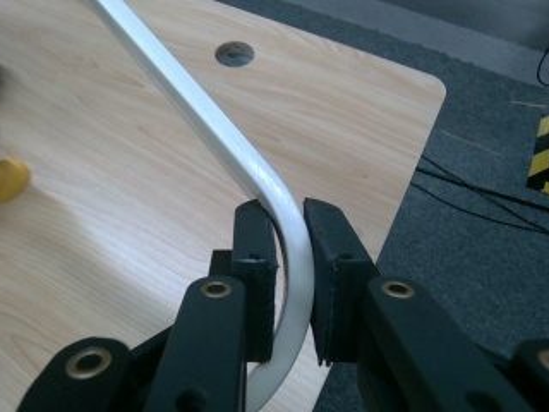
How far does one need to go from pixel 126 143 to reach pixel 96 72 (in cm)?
12.3

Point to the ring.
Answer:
(234, 145)

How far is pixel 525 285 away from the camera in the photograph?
0.99m

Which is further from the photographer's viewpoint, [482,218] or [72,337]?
[482,218]

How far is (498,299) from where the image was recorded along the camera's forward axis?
0.97 m

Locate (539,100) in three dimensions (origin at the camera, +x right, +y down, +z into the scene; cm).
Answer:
(91.2, -36.4, 133.2)

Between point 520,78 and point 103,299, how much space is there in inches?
62.36

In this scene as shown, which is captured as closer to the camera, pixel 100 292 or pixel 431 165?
pixel 100 292

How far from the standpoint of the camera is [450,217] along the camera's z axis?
3.542 feet

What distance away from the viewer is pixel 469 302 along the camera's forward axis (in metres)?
0.96

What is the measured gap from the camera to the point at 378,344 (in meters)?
0.07

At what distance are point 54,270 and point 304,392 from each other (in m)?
0.23

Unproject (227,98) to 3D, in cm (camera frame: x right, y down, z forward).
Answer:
(-5.5, -12.3, 42.4)

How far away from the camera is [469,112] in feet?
4.21

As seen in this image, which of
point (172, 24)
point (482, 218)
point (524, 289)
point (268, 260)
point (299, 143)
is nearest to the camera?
point (268, 260)

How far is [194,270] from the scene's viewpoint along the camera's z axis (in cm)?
31.9

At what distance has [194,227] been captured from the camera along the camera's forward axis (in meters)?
0.34

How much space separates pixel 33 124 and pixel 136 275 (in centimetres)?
22.3
